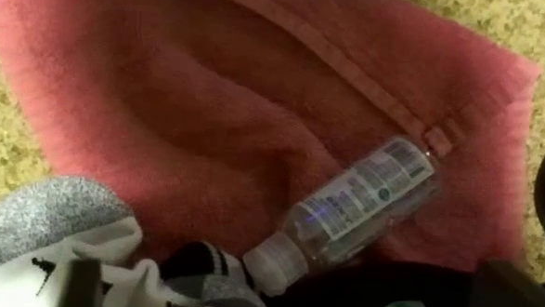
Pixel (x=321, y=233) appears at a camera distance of 30.9 centimeters.
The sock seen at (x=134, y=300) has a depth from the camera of 29.7 centimeters.
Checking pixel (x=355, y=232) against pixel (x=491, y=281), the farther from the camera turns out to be pixel (x=355, y=232).
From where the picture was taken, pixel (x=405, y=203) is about 32.3 centimeters away.
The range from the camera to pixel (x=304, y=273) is 31.5 centimeters.
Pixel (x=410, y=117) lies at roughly 35.1 centimeters from the camera.
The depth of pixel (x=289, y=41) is 32.9 centimeters.
